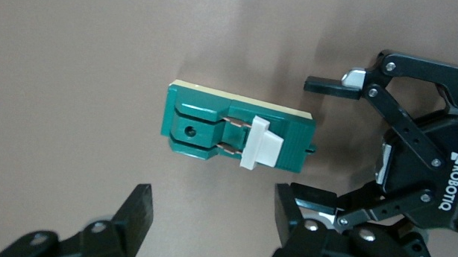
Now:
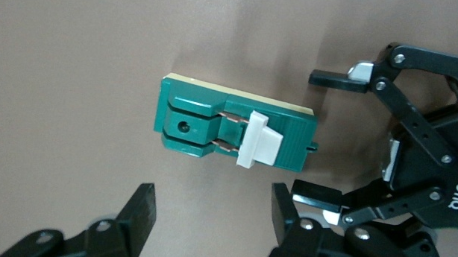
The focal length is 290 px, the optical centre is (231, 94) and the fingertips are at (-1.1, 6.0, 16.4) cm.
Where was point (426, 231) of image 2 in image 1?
[417, 231]
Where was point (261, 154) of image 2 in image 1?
[263, 157]
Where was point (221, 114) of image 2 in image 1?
[225, 119]
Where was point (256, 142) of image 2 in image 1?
[258, 145]
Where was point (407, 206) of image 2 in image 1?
[399, 208]
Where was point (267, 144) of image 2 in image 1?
[268, 147]
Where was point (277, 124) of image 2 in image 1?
[277, 128]
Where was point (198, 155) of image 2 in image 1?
[203, 158]
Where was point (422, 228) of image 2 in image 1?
[414, 228]
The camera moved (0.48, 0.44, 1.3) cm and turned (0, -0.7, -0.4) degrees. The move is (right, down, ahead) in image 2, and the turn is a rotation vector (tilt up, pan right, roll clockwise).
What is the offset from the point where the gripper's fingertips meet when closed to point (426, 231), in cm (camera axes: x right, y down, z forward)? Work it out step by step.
In image 1: (417, 231)
Lens distortion: small
Without the rotation = (417, 231) rotated by (0, 0.7, 0.4) degrees = (421, 233)
Disparity in x = 421 − 426 = -5 px, too small to triangulate
Depth by eye ≈ 17.7 cm
Right of the camera ≈ 12.1 cm
Down from the camera ≈ 8.5 cm
Offset = (right, down, depth) − fingertips = (12.1, 8.5, 17.7) − (-1.1, 6.0, 16.4) = (13.2, 2.5, 1.3) cm
Is that point where the fingertips would close? no
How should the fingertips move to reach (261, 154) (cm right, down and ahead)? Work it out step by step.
In image 1: (263, 157)
Lens distortion: small
Without the rotation = (263, 157) rotated by (0, 0.7, 0.4) degrees = (266, 157)
Disparity in x = 266 − 261 = 5 px, too small to triangulate
Depth by eye ≈ 19.2 cm
Right of the camera = (x − centre x) × depth ÷ focal length = (261 − 231) × 19.2 ÷ 290 = 2.0 cm
Down from the camera = (y − centre y) × depth ÷ focal length = (154 − 94) × 19.2 ÷ 290 = 4.0 cm
Offset = (right, down, depth) − fingertips = (2.0, 4.0, 19.2) − (-1.1, 6.0, 16.4) = (3.1, -2.0, 2.8) cm
Is that point where the fingertips would close? no
